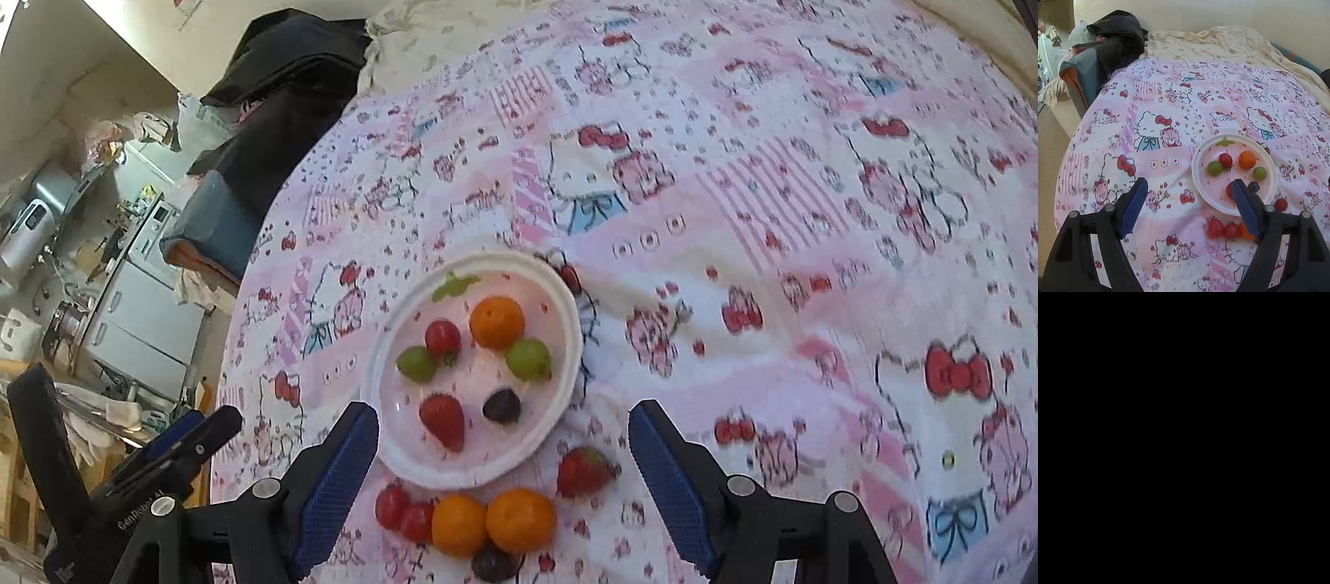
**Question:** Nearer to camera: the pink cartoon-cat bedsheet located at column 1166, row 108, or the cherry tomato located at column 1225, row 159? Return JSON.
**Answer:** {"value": "cherry tomato"}

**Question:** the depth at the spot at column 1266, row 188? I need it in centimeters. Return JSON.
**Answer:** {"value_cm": 25.1}

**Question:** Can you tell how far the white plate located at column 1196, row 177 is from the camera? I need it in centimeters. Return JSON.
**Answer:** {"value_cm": 25.4}

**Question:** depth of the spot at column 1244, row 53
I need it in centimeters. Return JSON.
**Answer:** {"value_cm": 89.2}

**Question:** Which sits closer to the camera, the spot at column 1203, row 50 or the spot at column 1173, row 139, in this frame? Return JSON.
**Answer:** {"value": "spot at column 1173, row 139"}

